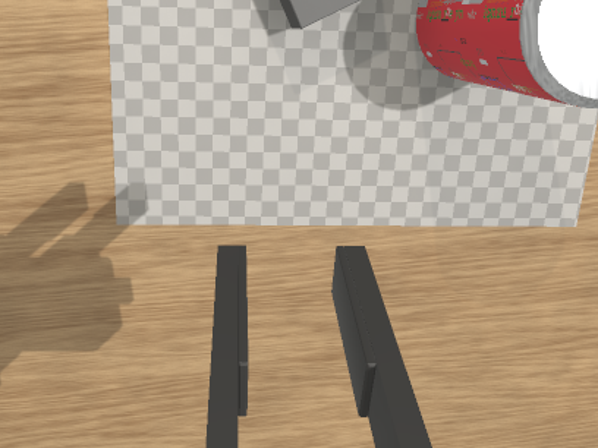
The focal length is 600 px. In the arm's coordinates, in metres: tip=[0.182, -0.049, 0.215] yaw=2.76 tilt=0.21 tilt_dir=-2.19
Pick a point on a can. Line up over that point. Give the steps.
Can: pixel (562, 19)
Going straight down, the gripper lands at: (245, 137)
Error right in the picture ~ 0.104 m
Error up in the picture ~ 0.065 m
Picture right, in the arm's axes = (cos(yaw), sin(yaw)) = (cos(2.76), sin(2.76)) = (-0.928, 0.372)
Picture up, in the arm's axes = (-sin(yaw), cos(yaw)) = (-0.372, -0.928)
Move = error right * picture right + error up * picture up = 0.104 * (-0.928, 0.372) + 0.065 * (-0.372, -0.928) = (-0.121, -0.022) m
Target = tip + move = (0.182, -0.049) + (-0.121, -0.022) = (0.061, -0.071) m
Length of the move = sqrt((-0.121)**2 + (-0.022)**2) = 0.123 m
Already lined up (within 0.02 m)? 0.123 >= 0.02, so no
